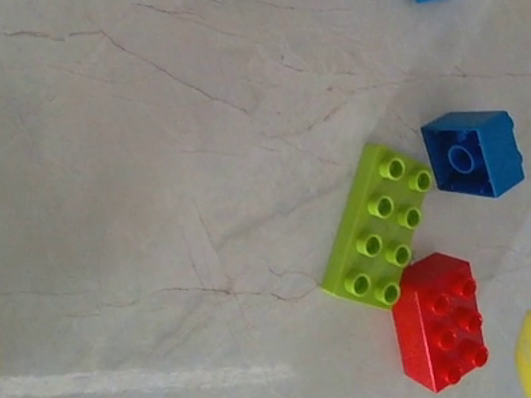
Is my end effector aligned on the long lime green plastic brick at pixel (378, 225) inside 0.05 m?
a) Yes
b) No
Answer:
b
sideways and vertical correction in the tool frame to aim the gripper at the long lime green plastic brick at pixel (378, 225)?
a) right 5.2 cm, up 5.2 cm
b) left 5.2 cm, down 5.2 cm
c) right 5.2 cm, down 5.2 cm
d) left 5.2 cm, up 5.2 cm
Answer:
c
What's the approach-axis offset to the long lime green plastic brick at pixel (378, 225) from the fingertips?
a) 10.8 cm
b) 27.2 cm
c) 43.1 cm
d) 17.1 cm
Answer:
a
